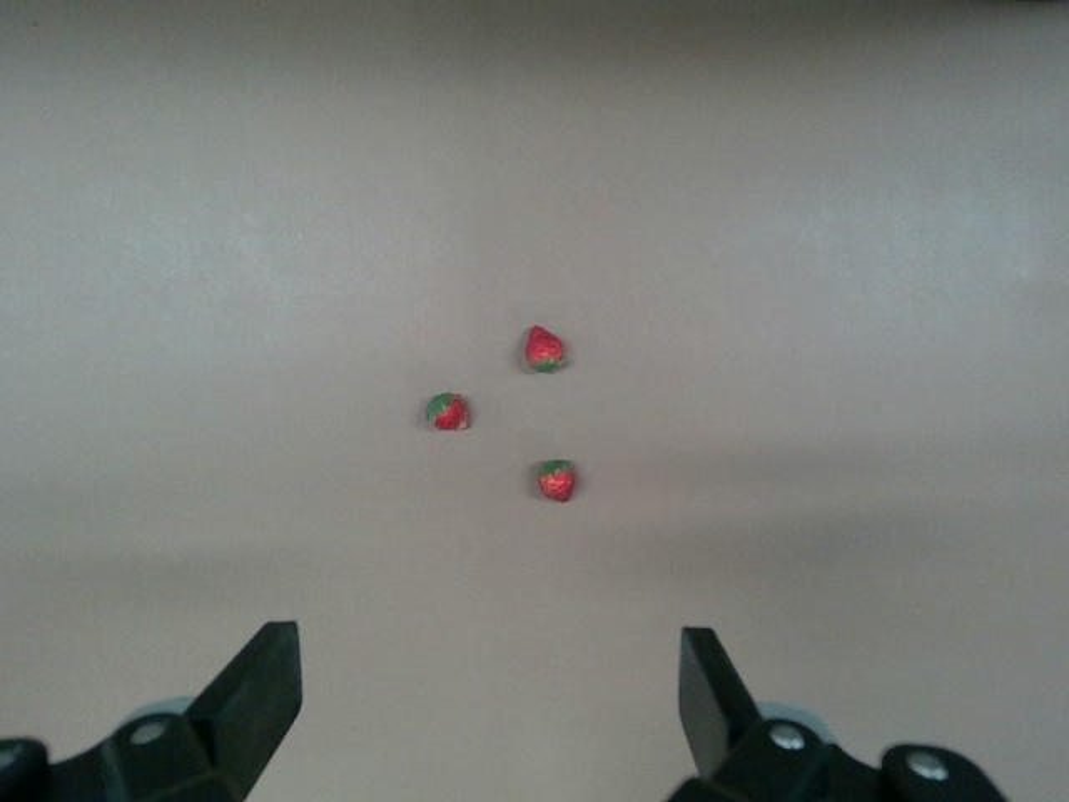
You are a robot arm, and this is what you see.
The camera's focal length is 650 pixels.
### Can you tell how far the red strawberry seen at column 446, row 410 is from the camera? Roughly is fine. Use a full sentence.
The camera sees the red strawberry seen at column 446, row 410 at a depth of 536 mm.

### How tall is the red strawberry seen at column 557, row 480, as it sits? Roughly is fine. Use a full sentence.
As it sits, the red strawberry seen at column 557, row 480 is 30 mm tall.

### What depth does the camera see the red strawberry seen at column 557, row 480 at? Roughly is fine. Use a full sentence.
The estimated depth of the red strawberry seen at column 557, row 480 from the camera is 540 mm.

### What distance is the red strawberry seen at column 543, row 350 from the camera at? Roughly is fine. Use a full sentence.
In this image, the depth of the red strawberry seen at column 543, row 350 is roughly 532 mm.

